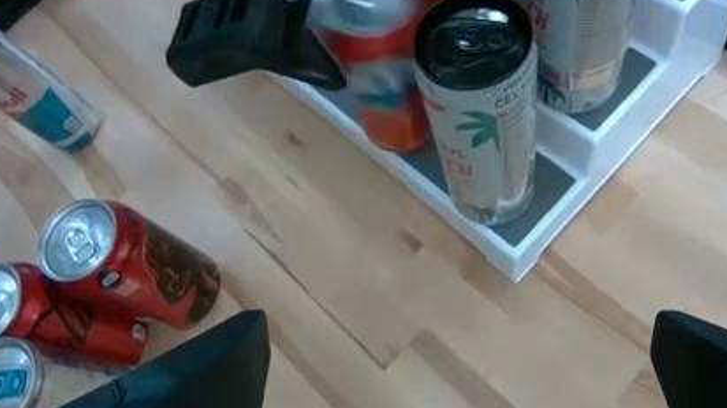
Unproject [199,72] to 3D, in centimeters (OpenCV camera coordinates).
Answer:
(-7.3, -5.9, 27.5)

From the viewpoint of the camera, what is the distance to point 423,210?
444 millimetres

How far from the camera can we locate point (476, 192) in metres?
0.338

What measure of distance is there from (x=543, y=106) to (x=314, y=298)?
8.53 inches

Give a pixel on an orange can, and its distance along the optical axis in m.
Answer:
[372,81], 0.347 m

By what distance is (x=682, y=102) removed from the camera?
0.419 meters

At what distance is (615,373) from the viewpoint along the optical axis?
0.356 meters

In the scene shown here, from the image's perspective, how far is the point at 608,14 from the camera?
10.80 inches

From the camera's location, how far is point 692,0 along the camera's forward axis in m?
0.325

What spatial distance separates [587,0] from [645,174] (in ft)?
0.614

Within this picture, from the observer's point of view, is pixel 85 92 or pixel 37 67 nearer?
pixel 37 67

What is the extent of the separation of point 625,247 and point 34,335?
1.272ft

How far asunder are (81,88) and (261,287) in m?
0.301

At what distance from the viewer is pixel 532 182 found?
1.188ft

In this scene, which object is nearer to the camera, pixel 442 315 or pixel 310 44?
pixel 310 44

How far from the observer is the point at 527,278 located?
399mm

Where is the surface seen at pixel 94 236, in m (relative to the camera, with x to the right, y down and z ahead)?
(-0.162, 0.020, 0.365)

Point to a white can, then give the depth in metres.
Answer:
(476, 108), 0.258 metres

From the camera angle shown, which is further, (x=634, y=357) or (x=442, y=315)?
(x=442, y=315)
